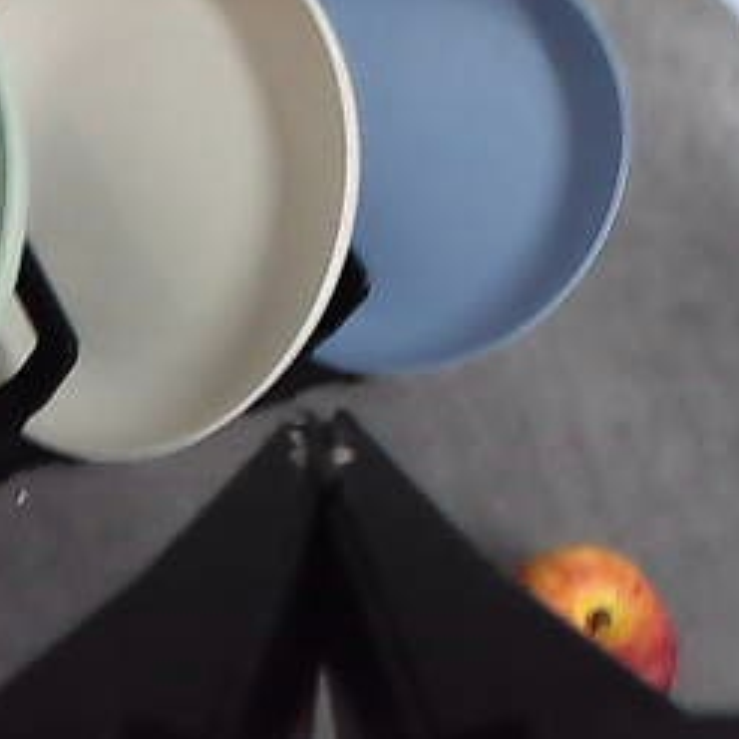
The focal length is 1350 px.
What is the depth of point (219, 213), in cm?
48.3
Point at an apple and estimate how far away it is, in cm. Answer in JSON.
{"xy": [590, 587], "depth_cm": 52.5}
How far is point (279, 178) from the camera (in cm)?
46.5
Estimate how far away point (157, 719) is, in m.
0.078
